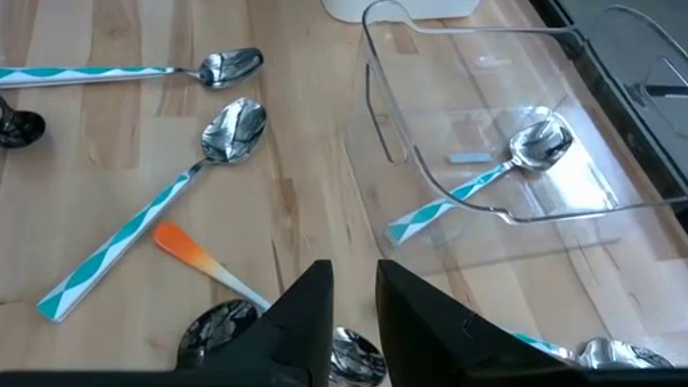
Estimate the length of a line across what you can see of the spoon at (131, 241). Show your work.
Physical size: about 19.5 cm
Edges: (56, 321), (261, 105)
Size in pixels = sqrt((261 - 56)^2 + (321 - 105)^2) = 298 px
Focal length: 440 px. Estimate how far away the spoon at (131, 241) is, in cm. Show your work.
Distance from the camera = focal length * physical size / size in pixels = 440 * 19.5 / 298 = 28.8 cm
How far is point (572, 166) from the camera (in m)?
0.392
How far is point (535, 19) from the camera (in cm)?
51.5
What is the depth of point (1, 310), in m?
0.246
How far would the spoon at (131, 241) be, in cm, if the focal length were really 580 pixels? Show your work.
Distance from the camera = focal length * physical size / size in pixels = 580 * 19.5 / 298 = 38.0 cm
